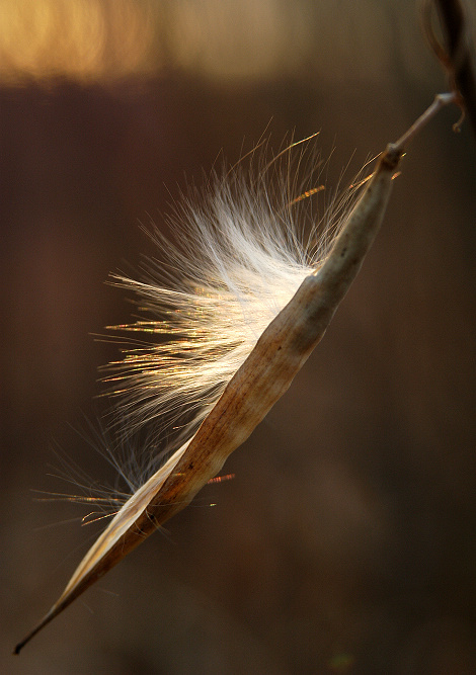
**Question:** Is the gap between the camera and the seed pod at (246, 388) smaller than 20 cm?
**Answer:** Yes

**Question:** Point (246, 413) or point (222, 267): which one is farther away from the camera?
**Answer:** Point (222, 267)

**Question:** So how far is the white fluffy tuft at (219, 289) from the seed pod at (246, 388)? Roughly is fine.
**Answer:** ~4 cm

